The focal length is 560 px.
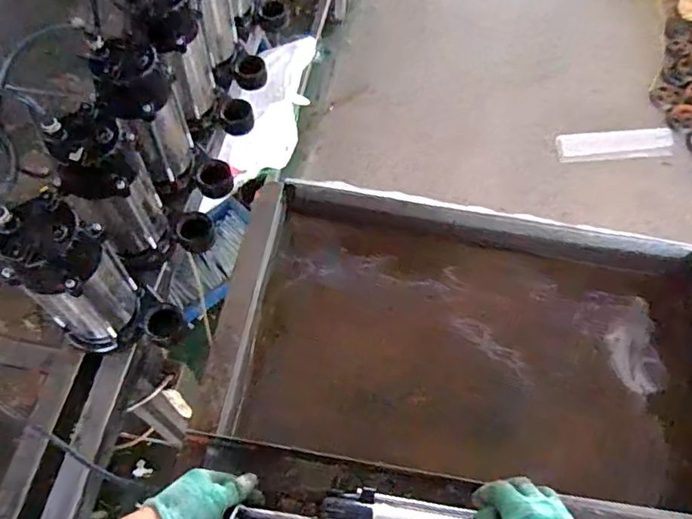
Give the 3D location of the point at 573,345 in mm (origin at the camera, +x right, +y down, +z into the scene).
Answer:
(362, 140, 885)

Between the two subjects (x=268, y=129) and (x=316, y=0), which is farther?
(x=316, y=0)

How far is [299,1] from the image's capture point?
2195 mm

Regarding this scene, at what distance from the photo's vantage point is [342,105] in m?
2.040

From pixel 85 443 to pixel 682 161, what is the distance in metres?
2.028

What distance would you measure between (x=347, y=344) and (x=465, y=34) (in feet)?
5.608

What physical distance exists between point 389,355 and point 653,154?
153.3cm

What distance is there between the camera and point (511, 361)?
0.890 m

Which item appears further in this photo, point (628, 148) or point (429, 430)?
point (628, 148)

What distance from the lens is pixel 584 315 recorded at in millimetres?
889

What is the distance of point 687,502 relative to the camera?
80.0 centimetres

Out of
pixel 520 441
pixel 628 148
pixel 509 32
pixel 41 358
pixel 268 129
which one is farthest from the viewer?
pixel 509 32

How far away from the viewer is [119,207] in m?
0.738

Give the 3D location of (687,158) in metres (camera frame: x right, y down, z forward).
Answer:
(1.176, -0.342, 1.955)

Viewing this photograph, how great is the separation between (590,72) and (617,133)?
11.05 inches

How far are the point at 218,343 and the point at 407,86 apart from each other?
1.625 m

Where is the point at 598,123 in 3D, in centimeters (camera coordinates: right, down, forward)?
(92.2, -49.1, 208.2)

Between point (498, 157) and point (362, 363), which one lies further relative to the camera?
point (498, 157)

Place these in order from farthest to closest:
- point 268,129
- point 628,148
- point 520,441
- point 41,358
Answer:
point 628,148 > point 268,129 > point 520,441 > point 41,358

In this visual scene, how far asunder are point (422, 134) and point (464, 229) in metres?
1.189

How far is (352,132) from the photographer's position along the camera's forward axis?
200.5 centimetres

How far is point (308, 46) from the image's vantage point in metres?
1.434

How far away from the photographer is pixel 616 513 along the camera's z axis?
2.287 feet
